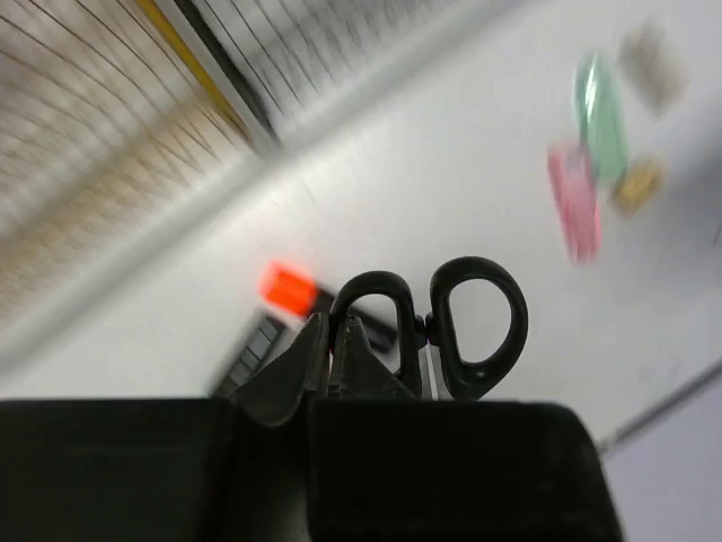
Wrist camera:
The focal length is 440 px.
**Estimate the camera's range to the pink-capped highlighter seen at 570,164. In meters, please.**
approximately 0.314 m

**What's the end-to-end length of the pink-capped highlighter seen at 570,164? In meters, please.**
approximately 0.087 m

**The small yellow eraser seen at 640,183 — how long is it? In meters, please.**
approximately 0.042 m

